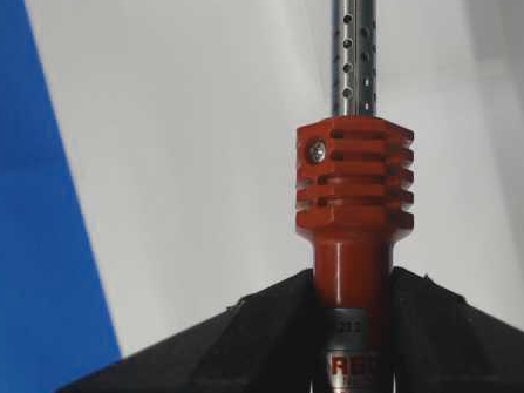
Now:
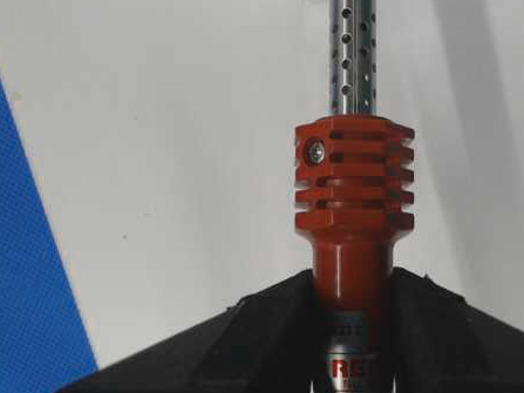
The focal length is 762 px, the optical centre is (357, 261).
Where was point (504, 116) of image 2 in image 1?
[496, 197]
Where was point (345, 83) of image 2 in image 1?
moved
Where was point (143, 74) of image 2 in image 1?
[189, 153]
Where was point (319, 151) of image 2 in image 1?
moved
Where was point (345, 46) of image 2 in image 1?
moved
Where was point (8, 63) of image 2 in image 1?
[74, 141]
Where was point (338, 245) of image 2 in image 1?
moved
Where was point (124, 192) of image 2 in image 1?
[167, 253]
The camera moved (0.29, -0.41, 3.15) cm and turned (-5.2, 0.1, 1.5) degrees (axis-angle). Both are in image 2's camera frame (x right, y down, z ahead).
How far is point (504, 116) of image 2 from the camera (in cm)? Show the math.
Same point in image 1: (496, 197)
Lens distortion: small
Corrected for the turn = (496, 197) rotated by (5.2, -0.1, -1.5) degrees = (494, 123)
Shift in x = 494 - 504 = -10 px
Pixels from centre = 494 - 357 = 137 px
Depth = (focal length · move right - pixels from centre · move ahead) / shift = (762 · 0.29 - 137 · 3.15) / (-10) = (220.98 - 431.55) / (-10) = -210.57 / (-10) = 21.1 cm
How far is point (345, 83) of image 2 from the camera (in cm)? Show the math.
Same point in image 1: it moved, so can't triangulate
Depth ≈ 15.3 cm
